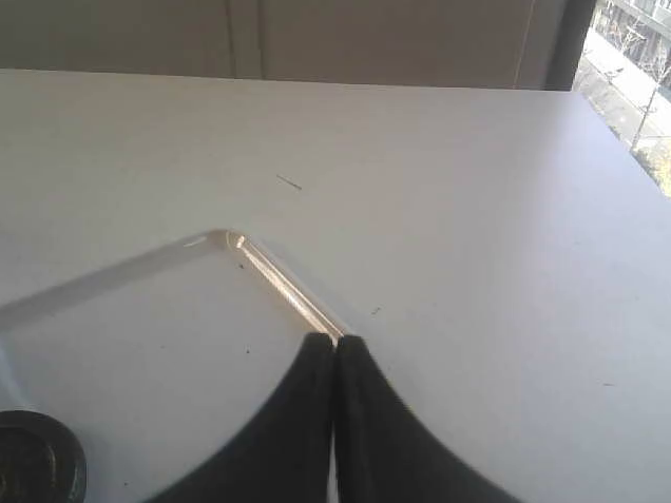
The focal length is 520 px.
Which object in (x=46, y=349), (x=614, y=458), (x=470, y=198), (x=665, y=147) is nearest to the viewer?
(x=614, y=458)

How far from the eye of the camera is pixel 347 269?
1.317 feet

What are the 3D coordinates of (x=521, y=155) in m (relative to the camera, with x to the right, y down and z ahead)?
(0.197, -0.102, 0.550)

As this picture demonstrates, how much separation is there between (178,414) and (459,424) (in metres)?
0.158

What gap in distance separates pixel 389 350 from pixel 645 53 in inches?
51.69

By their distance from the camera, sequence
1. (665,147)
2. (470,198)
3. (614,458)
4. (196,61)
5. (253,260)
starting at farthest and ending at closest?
(665,147) → (196,61) → (470,198) → (253,260) → (614,458)

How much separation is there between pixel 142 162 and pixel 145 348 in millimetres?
258

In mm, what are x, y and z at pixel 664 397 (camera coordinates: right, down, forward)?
(193, 85, 313)

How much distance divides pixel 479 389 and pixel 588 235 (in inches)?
7.84

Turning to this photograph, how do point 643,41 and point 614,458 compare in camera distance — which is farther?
point 643,41

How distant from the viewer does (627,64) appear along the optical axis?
1331 mm

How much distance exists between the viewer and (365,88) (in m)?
0.706

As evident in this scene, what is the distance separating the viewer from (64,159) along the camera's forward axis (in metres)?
0.535

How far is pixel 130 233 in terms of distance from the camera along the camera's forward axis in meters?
0.437

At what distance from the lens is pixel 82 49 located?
0.797m

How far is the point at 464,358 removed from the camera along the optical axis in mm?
335

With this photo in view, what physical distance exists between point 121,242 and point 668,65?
1.318 metres

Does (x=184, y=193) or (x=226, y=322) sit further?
(x=184, y=193)

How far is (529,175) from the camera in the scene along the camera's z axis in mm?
516

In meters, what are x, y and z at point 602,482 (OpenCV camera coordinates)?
(0.135, 0.117, 0.272)

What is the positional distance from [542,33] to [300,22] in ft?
1.251

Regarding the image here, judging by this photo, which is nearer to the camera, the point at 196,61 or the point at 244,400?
the point at 244,400

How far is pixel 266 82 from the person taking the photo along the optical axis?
0.719 meters
